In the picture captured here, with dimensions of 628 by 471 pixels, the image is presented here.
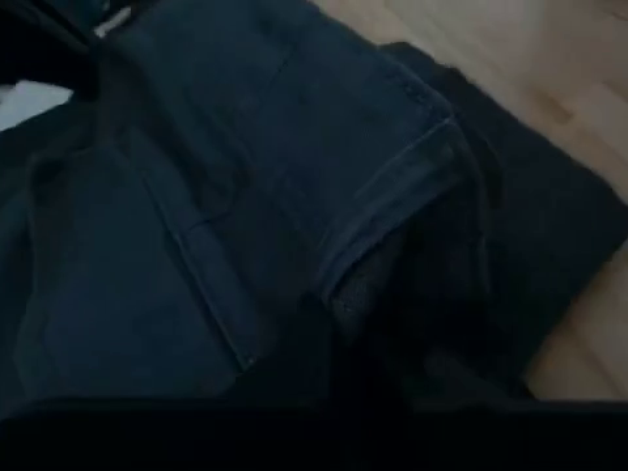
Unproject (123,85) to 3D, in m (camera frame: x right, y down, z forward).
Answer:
(-0.099, -0.078, 0.216)

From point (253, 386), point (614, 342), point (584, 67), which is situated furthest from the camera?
point (584, 67)

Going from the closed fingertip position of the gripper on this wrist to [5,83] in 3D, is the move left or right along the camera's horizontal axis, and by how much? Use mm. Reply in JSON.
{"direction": "left", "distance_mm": 151}

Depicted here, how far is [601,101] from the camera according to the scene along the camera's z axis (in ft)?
0.73

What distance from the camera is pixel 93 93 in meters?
0.21

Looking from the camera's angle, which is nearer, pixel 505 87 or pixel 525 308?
pixel 525 308

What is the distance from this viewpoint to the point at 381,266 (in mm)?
111

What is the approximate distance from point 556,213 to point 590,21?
150 mm

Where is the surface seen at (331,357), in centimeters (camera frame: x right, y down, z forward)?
(0.3, 2.3, 7.9)

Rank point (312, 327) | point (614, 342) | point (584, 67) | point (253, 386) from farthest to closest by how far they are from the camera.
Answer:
1. point (584, 67)
2. point (614, 342)
3. point (312, 327)
4. point (253, 386)

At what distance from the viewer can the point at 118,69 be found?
21.5 centimetres

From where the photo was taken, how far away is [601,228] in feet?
0.59

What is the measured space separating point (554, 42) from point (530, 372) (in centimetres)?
19.9

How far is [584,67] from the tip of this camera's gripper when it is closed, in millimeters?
221

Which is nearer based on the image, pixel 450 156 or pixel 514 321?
pixel 450 156

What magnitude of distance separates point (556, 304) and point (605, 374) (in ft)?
0.10

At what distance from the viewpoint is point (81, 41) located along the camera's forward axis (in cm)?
20.0

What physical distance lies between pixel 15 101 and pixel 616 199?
46.8 centimetres

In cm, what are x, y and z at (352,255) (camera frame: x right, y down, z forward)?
(1.0, 0.5, 11.1)

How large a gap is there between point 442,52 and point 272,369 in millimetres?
275

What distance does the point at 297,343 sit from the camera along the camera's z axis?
0.07 metres

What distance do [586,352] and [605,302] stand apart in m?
0.02

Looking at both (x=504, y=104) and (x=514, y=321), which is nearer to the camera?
(x=514, y=321)

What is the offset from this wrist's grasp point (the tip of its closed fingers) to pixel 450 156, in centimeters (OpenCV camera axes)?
(3.1, -4.1, 0.9)

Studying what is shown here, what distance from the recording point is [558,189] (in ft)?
0.61

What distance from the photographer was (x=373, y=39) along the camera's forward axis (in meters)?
0.32

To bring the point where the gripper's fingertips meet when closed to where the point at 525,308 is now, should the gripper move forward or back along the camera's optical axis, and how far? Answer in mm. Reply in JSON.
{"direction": "forward", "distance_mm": 58}
